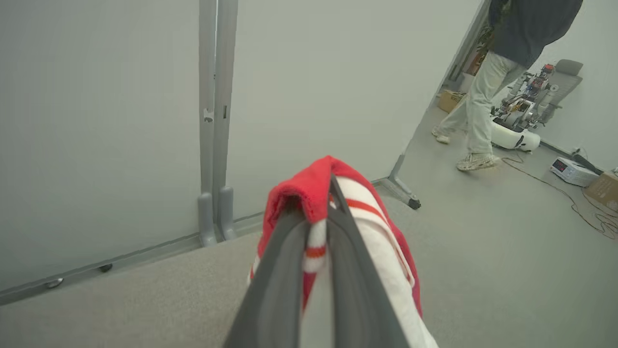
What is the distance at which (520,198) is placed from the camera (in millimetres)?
1777

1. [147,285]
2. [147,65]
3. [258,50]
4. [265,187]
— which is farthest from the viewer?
[265,187]

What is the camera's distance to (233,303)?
325 millimetres

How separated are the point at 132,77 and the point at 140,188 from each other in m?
0.268

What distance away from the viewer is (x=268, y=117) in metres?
0.661

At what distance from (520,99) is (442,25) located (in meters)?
2.730

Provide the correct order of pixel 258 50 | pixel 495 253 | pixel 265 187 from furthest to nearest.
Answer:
1. pixel 495 253
2. pixel 265 187
3. pixel 258 50

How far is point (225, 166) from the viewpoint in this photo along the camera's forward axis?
2.202ft

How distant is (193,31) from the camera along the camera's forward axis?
0.444m

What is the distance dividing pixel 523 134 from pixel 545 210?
4.036ft

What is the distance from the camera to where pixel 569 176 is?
2.215 m

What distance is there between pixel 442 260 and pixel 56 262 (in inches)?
35.58

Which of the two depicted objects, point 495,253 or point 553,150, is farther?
point 553,150

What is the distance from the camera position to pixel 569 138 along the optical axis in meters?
2.613

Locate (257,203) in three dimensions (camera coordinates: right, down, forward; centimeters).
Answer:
(-18.3, 13.1, 84.2)

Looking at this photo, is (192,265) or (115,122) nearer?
(192,265)

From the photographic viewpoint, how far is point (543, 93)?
2.573 m

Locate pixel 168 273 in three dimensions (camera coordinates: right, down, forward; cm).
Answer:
(-21.0, 16.0, 34.7)

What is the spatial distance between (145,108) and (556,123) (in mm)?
4024

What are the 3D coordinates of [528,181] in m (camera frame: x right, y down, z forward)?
(2.014, 0.128, 2.088)

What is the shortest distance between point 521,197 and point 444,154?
65.7cm

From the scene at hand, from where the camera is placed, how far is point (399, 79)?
34.83 inches

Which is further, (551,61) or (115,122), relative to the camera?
(551,61)
